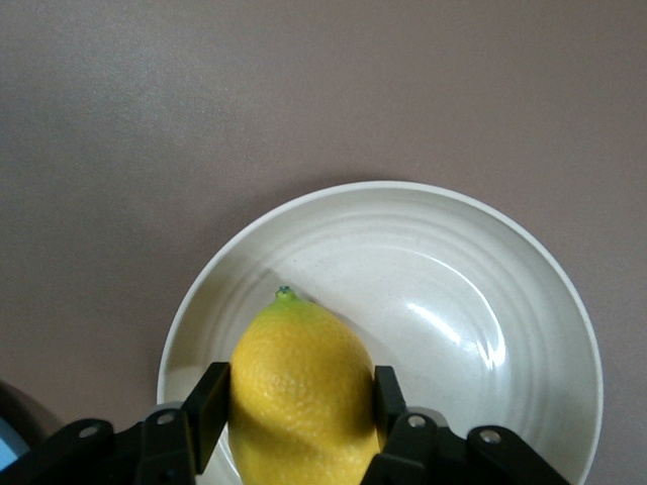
Between the spot at [239, 347] and the spot at [533, 346], which is further from where the shot was taken? spot at [533, 346]
Between the spot at [233, 102] and the lemon at pixel [301, 388], which is further from where the shot was taken? spot at [233, 102]
Between the spot at [424, 336] and the spot at [187, 298], which is further from where the shot was taken? spot at [424, 336]
If I'm looking through this camera, how far away is the spot at [132, 410]? Measure in cm. Just the number. 19.5
What distance separates the spot at [120, 60] from the camera? Measure in cm. Just the number. 18.3
How far are the lemon at pixel [301, 388] and the spot at [120, 60] from each other? Measure in cm. Just the number. 17.0
